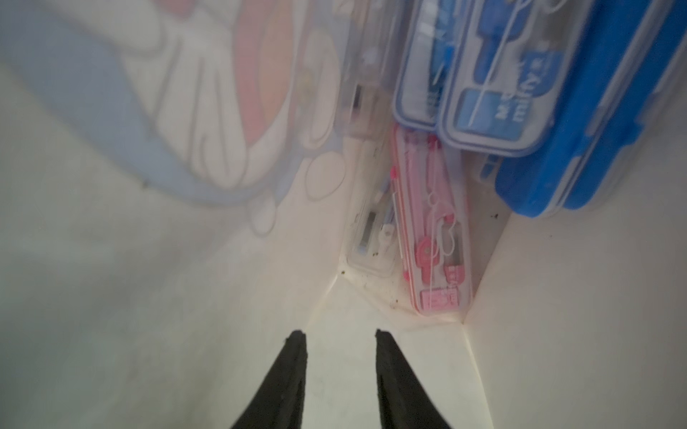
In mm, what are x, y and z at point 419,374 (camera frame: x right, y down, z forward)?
(66, 128, 202)

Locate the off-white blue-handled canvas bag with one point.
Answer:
(167, 297)

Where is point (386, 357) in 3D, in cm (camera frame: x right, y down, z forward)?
(1.5, 4.5, 7.9)

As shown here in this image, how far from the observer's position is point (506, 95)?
4.51 inches

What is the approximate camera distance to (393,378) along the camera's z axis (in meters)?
0.070

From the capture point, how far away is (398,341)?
0.734 feet

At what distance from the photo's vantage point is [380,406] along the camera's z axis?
0.285 feet

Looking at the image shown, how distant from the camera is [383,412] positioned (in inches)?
3.30

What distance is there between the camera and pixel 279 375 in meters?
0.071

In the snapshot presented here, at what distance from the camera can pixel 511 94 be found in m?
0.114

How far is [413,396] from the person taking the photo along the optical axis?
64 millimetres

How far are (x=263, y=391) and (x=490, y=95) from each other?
0.145 metres
